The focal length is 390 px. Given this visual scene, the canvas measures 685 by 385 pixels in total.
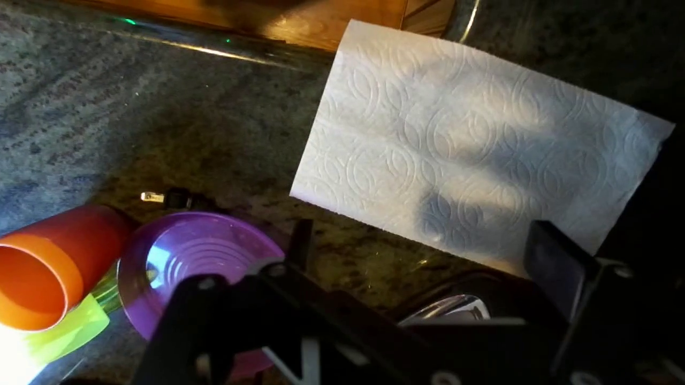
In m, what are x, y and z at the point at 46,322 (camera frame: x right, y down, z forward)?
(-0.236, 0.101, 0.310)

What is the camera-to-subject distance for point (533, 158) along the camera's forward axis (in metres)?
0.340

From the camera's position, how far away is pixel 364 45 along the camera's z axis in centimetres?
31.6

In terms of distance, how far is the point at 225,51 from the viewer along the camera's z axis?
1.064ft

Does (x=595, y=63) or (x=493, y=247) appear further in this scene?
(x=493, y=247)

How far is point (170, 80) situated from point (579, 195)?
370mm

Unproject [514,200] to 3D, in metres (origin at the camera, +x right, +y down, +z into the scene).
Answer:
(0.153, 0.006, 0.355)

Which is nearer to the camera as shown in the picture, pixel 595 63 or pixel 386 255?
pixel 595 63

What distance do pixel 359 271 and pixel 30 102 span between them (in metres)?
0.334

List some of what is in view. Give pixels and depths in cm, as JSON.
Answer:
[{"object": "lime-yellow plastic cup", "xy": [69, 335], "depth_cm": 37.2}, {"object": "dark speckled stone counter", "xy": [225, 139], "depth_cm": 35.0}]

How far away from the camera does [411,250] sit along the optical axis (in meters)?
0.385

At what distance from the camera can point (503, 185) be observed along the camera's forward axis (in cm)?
35.0

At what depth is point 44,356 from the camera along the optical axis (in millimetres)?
363

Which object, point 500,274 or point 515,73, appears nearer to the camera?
point 515,73

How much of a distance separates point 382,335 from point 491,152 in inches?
11.41

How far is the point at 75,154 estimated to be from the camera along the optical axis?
36.0 cm

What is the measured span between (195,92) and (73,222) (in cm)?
14.9

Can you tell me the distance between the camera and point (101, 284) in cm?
40.6
